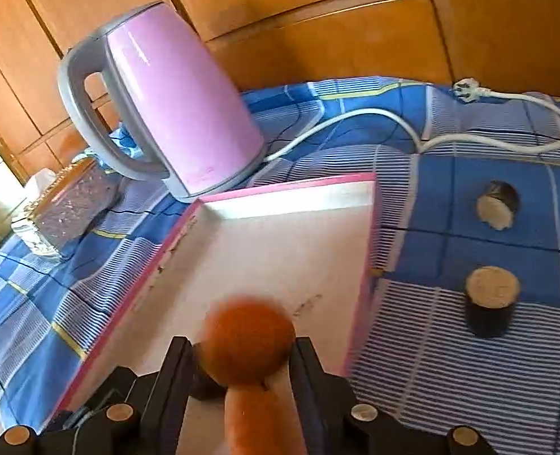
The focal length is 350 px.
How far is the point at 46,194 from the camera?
46.1 centimetres

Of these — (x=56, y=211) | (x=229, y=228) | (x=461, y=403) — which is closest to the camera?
(x=461, y=403)

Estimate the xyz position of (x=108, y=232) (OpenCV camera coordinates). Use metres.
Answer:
(-0.259, 0.004, 0.480)

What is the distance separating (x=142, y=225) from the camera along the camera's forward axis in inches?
17.05

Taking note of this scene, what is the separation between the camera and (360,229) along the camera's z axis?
0.882 feet

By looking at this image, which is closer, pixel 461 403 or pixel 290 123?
pixel 461 403

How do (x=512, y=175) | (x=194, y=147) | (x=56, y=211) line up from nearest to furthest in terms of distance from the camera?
(x=512, y=175)
(x=194, y=147)
(x=56, y=211)

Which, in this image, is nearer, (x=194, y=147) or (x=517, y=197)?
(x=517, y=197)

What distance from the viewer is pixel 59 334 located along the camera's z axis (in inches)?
11.69

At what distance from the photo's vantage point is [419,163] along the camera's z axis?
0.295m

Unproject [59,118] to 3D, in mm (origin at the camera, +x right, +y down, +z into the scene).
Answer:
(-625, -329, 822)

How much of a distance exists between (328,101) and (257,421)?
0.436 meters

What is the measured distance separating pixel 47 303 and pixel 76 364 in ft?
0.593

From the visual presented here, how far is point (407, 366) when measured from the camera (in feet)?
0.580

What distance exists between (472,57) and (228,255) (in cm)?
39.7

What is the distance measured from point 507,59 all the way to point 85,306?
596 millimetres

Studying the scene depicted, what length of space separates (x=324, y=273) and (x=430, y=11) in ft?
1.199

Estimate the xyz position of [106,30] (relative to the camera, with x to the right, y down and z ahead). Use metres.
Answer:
(-0.175, -0.214, 0.291)

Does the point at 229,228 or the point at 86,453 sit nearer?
the point at 86,453

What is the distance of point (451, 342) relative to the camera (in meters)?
0.178

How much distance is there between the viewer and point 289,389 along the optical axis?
0.188 metres

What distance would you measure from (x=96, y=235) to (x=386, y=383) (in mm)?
471

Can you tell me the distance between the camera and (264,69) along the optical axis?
0.514 metres
